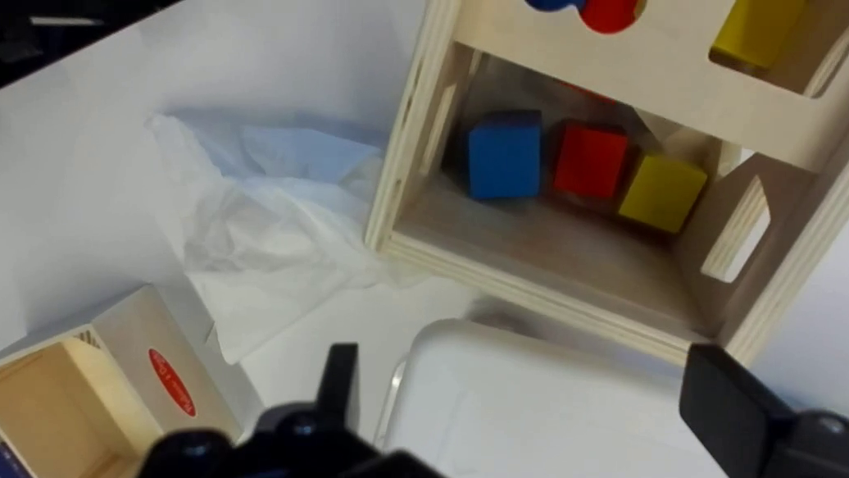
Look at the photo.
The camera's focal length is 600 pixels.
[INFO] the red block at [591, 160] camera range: 283 mm.
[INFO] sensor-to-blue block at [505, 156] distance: 261 mm.
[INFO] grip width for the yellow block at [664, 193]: 31 mm.
